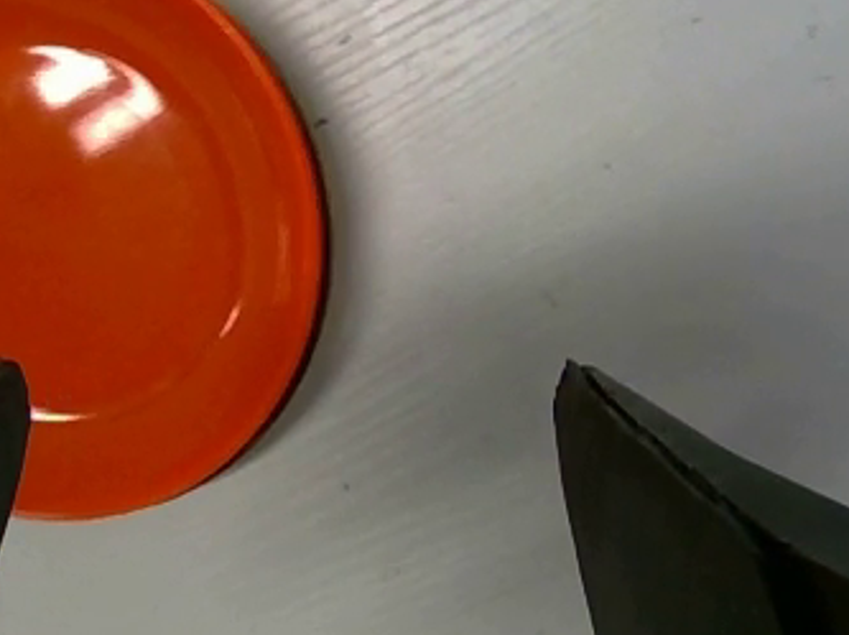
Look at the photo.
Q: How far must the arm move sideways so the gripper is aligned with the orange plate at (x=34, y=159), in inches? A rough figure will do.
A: Estimate: 3in to the left.
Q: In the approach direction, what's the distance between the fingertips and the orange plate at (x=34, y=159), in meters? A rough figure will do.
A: Close to 0.11m.
